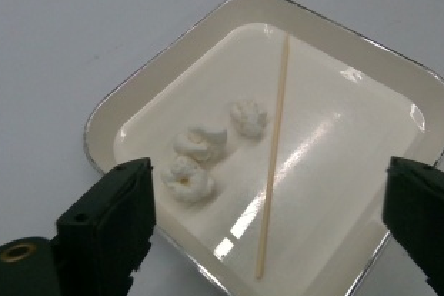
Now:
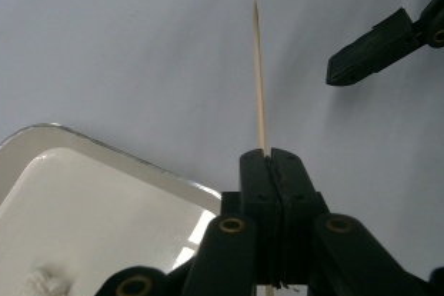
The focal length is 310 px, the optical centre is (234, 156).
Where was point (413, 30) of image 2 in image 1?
moved
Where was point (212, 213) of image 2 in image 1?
[408, 96]
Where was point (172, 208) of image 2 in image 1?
[367, 85]
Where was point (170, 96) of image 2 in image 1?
[367, 8]
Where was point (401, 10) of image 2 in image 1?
moved
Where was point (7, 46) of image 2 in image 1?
out of view
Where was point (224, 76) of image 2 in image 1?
[419, 3]
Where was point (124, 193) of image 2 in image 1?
[322, 67]
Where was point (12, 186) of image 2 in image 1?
[218, 41]
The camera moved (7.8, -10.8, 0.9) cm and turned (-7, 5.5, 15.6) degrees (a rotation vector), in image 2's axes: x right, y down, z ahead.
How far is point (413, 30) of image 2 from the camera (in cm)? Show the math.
Match in image 1: it moved, so can't triangulate
Depth ~ 12.4 cm
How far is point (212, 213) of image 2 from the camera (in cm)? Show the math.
Match in image 1: (408, 96)
Lens distortion: small
With the camera's turn undone = (408, 96) rotated by (7, -5.5, -15.6) degrees = (350, 19)
Shift in y = 19 - 213 = -194 px
Pixels from centre = 19 - 156 = -137 px
Depth = (focal length * move down - pixels from centre * move ahead) / shift = (310 * (-10.8) - (-137) * 0.9) / (-194) = (-3348 - (-123.3)) / (-194) = -3224.7 / (-194) = 16.6 cm
